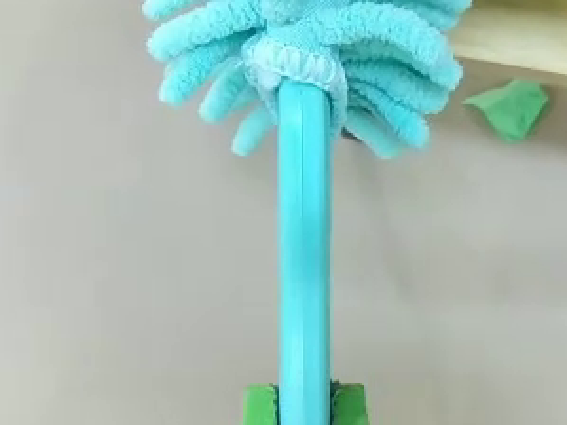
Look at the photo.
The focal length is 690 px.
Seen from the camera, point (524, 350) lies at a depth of 35.3 cm.
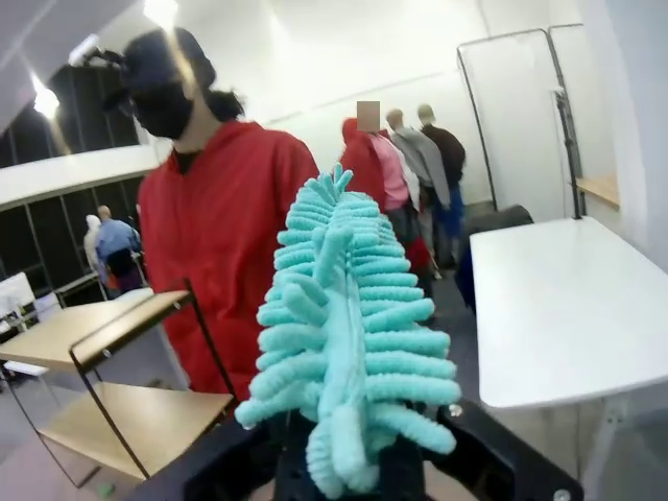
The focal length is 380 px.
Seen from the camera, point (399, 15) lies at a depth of 454.3 cm.
